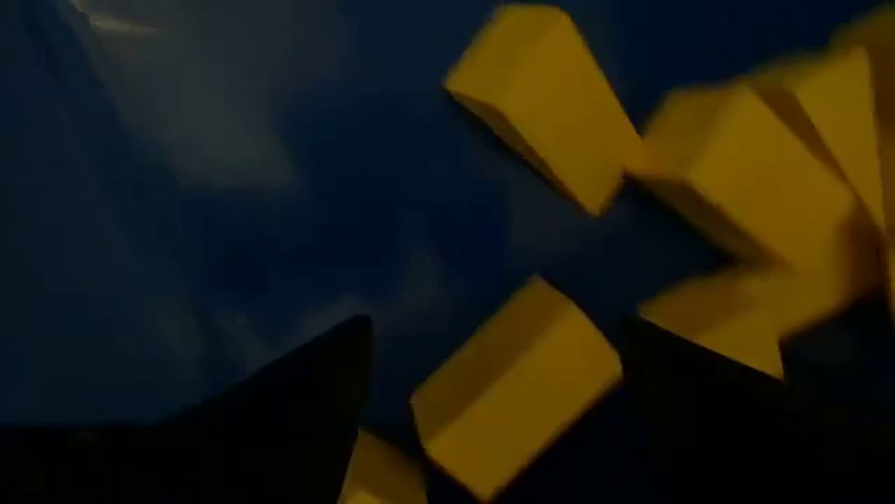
Q1. Can you confirm the jaws are lined up with the yellow block at x=518, y=385 to within 12 mm? Yes or no?
A1. No

